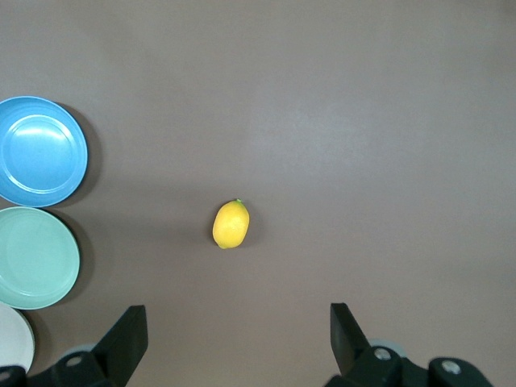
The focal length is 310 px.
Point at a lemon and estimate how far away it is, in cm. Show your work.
Location: (231, 219)
Edges: (230, 201), (230, 247)
Size in the image = 247 - 201 = 46 px
Real size ≈ 8.2 cm
Distance = focal length × real size / size in the image = 310 × 8.2 / 46 = 55.3 cm
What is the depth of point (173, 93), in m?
0.574
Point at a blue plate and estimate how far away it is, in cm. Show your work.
Location: (43, 149)
Edges: (43, 99), (43, 205)
Size in the image = 205 - 99 = 106 px
Real size ≈ 19.4 cm
Distance = focal length × real size / size in the image = 310 × 19.4 / 106 = 56.7 cm
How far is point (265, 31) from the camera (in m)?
0.563
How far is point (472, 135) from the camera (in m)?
0.586
